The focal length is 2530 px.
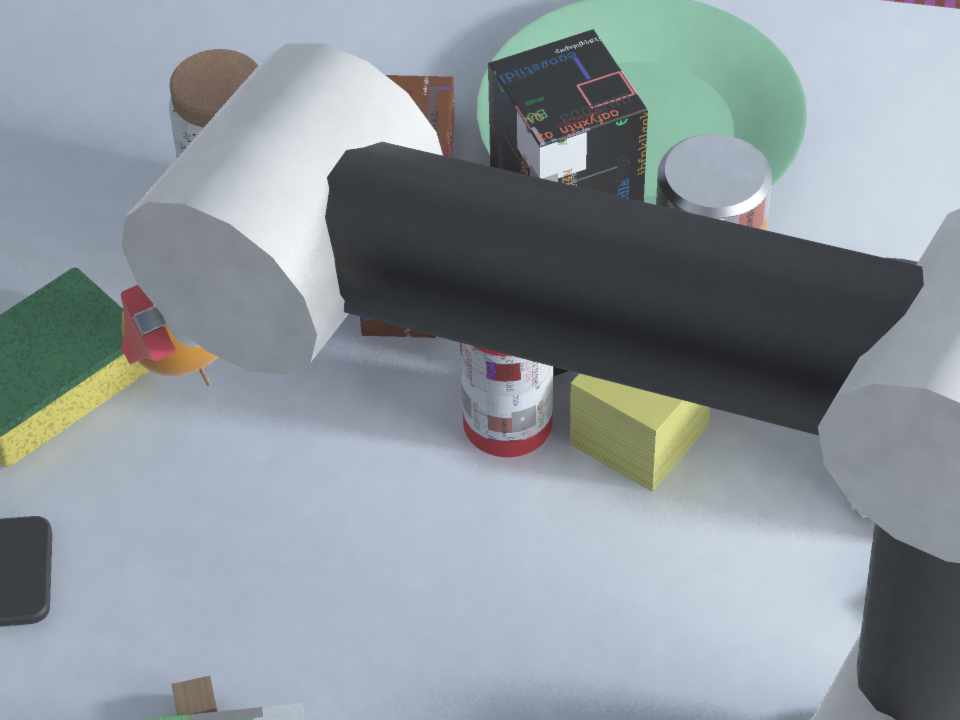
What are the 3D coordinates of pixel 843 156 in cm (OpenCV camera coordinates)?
(23.4, -13.1, 163.1)

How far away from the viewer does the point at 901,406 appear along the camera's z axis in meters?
0.993

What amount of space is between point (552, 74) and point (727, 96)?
0.965ft

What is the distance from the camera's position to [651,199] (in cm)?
160.3

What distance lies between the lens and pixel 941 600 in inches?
43.40

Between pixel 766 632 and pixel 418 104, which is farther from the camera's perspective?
pixel 418 104

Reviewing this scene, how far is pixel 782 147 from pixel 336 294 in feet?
1.853

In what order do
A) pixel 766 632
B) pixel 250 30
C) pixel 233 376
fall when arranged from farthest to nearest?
pixel 250 30
pixel 233 376
pixel 766 632

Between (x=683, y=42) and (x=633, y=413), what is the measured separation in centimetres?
35.4

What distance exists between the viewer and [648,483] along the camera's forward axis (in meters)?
1.464

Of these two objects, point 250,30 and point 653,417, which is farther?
point 250,30

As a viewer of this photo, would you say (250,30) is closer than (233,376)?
No

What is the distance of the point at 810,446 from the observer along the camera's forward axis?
1.486 meters

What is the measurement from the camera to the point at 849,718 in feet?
3.941

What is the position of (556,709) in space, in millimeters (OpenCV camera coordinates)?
(42, 190, 1377)

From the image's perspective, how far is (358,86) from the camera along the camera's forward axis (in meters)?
1.139

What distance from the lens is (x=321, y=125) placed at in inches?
44.22

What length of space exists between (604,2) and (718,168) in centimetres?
27.1

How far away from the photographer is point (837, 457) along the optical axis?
3.406 feet

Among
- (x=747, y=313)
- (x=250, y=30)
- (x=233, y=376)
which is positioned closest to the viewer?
(x=747, y=313)

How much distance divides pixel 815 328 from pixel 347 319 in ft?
1.858

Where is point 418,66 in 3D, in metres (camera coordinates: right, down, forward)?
(-0.041, -0.196, 1.689)

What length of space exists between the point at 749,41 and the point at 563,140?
13.60 inches
